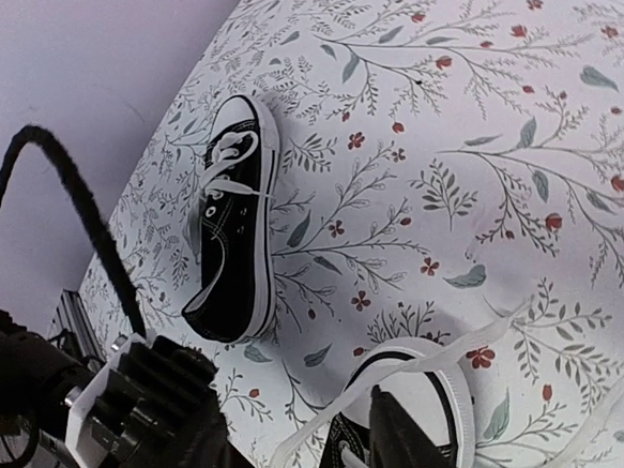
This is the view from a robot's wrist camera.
(1) Give the distance from the end effector fingertips to the shoe @ x=231, y=311.
Solution: Looks like 7.1 in.
